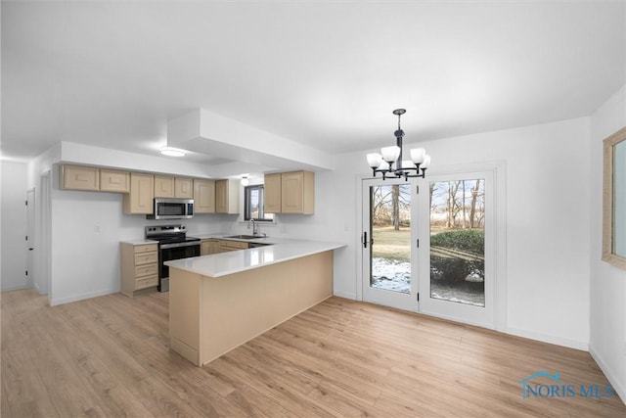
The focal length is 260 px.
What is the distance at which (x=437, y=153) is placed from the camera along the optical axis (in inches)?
139

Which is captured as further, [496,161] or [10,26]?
[496,161]

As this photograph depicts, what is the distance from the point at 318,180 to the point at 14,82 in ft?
11.8

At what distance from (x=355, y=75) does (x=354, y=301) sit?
11.1ft

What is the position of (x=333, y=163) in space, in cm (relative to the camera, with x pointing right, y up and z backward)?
(34, 76, -443)

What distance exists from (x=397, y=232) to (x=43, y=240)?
597 cm

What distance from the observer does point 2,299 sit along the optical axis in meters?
4.32

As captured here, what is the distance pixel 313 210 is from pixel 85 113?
325 centimetres

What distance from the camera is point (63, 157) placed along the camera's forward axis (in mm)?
3582

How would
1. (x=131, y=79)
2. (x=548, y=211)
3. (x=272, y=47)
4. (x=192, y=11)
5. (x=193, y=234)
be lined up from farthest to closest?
(x=193, y=234) → (x=548, y=211) → (x=131, y=79) → (x=272, y=47) → (x=192, y=11)

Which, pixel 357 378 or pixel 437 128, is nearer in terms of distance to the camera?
pixel 357 378

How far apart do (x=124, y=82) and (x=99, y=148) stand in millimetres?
2648

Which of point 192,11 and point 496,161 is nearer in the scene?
point 192,11

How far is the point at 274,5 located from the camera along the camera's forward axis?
1252mm

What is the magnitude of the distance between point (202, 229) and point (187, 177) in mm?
1361

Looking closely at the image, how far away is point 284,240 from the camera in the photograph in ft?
16.1

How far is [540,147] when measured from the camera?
9.58ft

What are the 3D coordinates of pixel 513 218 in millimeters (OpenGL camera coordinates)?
(2348, -115, -3062)

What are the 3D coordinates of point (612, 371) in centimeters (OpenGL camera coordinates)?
(251, -136, -219)

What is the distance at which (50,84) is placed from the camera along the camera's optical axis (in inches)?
80.3

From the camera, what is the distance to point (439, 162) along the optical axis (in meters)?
3.52

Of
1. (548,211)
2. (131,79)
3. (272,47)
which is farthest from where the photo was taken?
(548,211)

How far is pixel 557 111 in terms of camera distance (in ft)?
8.36
